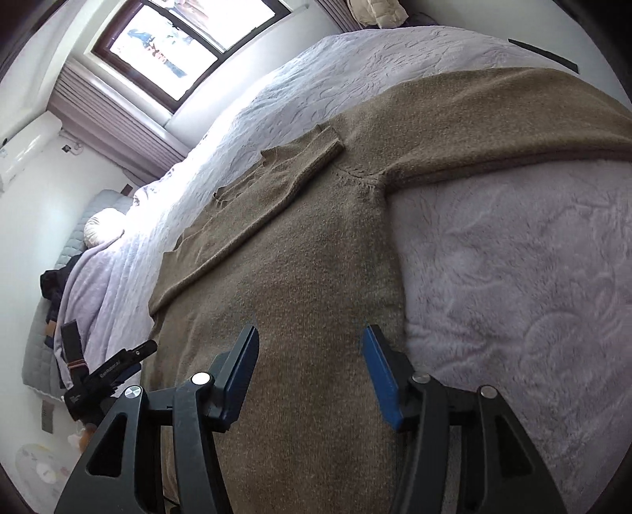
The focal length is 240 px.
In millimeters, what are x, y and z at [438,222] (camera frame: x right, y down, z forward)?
(67, -24, 112)

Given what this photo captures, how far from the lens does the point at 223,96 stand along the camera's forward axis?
55.25 inches

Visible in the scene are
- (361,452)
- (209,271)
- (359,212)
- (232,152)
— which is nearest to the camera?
(361,452)

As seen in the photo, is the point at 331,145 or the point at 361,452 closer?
the point at 361,452

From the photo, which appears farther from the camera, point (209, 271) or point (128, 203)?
point (128, 203)

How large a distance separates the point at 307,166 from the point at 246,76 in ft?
5.758

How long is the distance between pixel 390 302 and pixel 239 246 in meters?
0.176

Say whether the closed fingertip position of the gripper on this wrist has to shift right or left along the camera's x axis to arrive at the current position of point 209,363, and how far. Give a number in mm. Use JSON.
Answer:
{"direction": "left", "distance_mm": 82}

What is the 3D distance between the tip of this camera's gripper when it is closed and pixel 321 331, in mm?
6

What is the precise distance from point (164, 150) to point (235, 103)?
0.945 m

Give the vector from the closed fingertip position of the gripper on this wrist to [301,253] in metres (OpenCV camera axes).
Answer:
(-0.007, -0.048, 0.038)

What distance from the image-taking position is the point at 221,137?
31.89 inches

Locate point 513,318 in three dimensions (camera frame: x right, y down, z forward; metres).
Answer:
(0.080, 0.019, 0.069)

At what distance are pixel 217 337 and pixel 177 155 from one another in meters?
2.069

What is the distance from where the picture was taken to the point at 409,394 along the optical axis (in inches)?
2.73

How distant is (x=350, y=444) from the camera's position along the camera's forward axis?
89 mm

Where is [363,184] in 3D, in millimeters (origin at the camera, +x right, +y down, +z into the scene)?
(36, -57, 153)

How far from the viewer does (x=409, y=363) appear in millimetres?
82

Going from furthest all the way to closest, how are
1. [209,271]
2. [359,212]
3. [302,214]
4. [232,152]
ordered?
1. [232,152]
2. [209,271]
3. [302,214]
4. [359,212]

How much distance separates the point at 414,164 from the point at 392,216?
0.035 metres

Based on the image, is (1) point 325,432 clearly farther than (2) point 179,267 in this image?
No

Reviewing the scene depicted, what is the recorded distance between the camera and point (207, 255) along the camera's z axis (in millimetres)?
282

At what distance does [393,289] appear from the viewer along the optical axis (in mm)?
114

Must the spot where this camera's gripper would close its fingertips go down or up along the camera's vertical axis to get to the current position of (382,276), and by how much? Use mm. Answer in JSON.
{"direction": "up", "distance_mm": 33}

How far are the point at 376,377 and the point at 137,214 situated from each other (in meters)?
1.605

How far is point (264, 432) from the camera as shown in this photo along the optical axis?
117 mm

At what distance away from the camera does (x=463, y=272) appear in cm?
9.3
